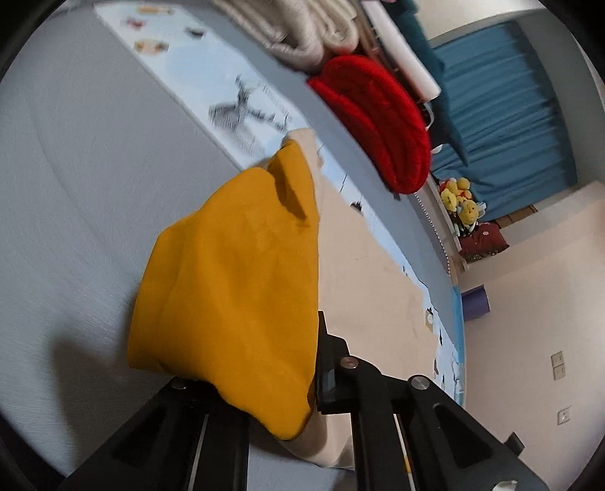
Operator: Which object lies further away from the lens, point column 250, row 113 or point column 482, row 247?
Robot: point column 482, row 247
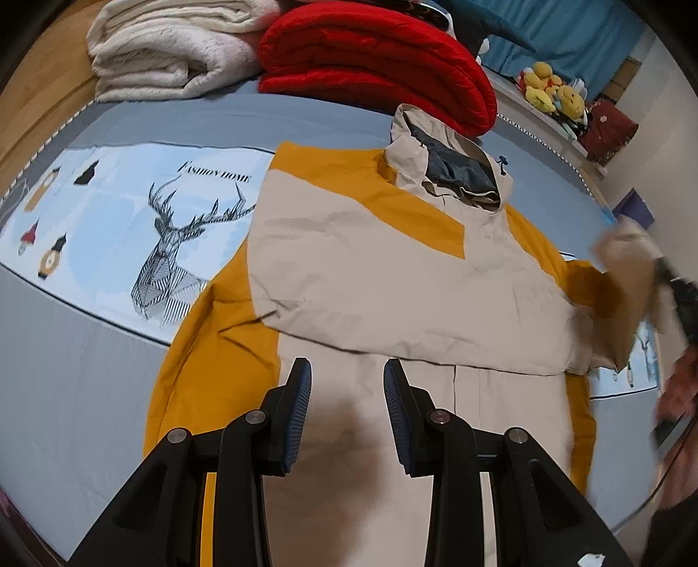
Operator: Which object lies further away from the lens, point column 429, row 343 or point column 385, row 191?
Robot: point column 385, row 191
